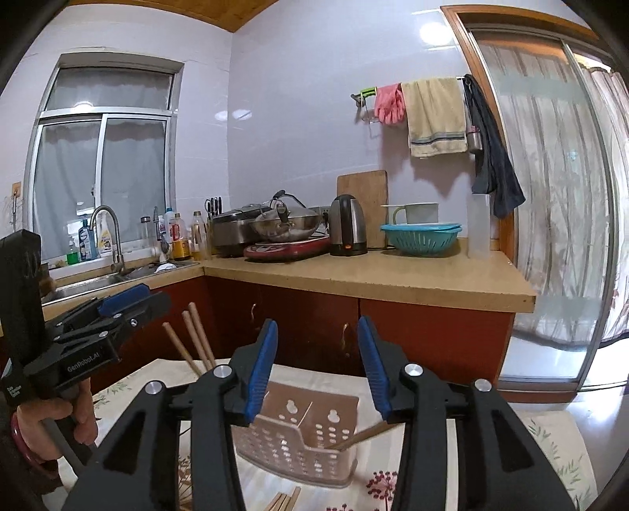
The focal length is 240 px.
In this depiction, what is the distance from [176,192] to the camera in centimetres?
133.3

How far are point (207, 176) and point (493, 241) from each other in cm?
174.0

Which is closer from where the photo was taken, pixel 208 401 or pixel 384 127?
pixel 208 401

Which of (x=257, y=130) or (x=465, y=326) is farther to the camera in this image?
(x=257, y=130)

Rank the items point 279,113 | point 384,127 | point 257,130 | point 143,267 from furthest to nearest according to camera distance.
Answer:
point 257,130, point 279,113, point 143,267, point 384,127

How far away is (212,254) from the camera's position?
1.172m

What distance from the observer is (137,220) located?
1.281 meters

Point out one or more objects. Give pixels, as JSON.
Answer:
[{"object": "table", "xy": [550, 452]}]

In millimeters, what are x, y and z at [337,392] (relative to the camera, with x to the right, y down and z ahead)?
(43, 267, 457)

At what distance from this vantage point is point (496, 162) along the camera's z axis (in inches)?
24.97

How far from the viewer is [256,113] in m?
1.378

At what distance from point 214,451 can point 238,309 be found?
0.883 meters

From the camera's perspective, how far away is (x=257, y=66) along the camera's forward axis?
1.296m

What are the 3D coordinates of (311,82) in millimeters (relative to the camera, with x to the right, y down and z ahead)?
(-35, -1054, 1099)

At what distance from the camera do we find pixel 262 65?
1267 millimetres

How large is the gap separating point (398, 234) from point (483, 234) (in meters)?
0.294

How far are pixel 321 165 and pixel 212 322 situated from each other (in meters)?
0.942

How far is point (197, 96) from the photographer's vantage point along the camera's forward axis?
131.0cm
